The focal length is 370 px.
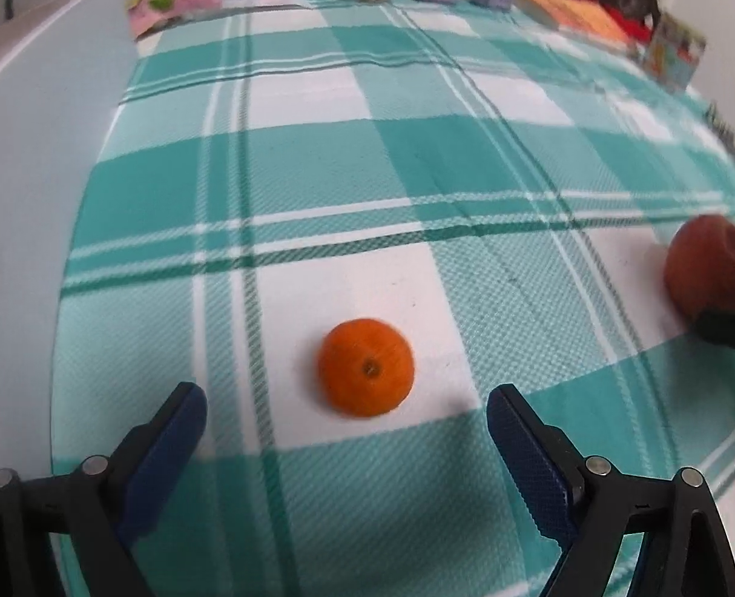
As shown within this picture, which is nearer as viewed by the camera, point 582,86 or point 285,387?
point 285,387

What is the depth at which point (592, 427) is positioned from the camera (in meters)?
0.129

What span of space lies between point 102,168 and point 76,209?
0.121 ft

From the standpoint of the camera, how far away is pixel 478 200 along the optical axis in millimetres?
183

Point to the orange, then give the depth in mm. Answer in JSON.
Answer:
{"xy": [365, 366], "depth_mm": 113}

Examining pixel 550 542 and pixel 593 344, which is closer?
pixel 550 542

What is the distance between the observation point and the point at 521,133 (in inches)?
8.80

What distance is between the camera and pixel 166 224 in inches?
6.28

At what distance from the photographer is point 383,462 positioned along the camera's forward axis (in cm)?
11.9

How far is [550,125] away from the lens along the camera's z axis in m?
0.236

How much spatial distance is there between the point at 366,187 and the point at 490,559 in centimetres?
17.2

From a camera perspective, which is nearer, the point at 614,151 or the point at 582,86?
the point at 614,151

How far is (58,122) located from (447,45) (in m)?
0.327

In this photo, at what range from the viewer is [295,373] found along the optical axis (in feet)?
0.434

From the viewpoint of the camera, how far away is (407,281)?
0.155 m

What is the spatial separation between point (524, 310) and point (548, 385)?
34 millimetres

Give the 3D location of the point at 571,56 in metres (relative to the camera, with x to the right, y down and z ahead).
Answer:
(0.259, -0.294, 0.340)

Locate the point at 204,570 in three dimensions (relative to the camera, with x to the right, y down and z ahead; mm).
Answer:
(-53, 93, 93)
